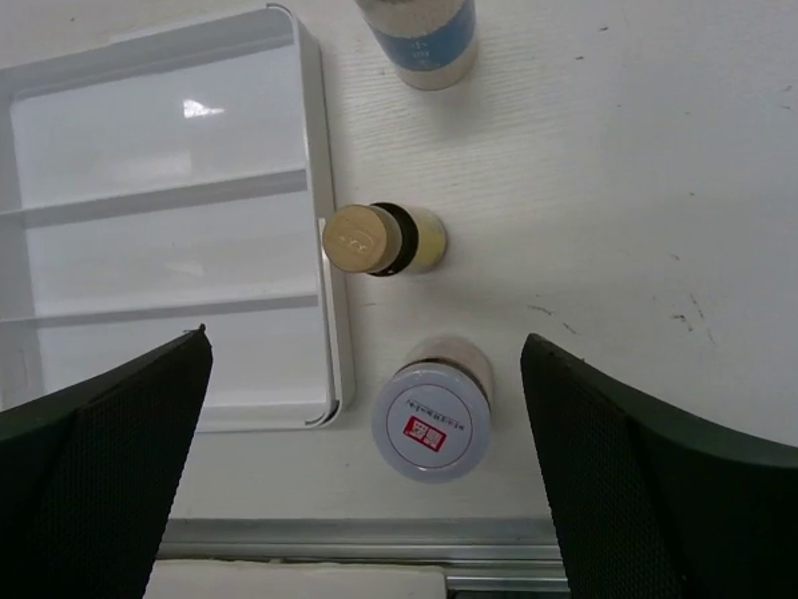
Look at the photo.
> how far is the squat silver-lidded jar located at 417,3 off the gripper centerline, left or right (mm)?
right by 19 mm
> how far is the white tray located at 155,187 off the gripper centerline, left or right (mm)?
left by 166 mm
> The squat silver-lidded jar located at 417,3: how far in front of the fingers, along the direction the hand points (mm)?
155 mm
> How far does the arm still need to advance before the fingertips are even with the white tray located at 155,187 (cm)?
21.7 cm
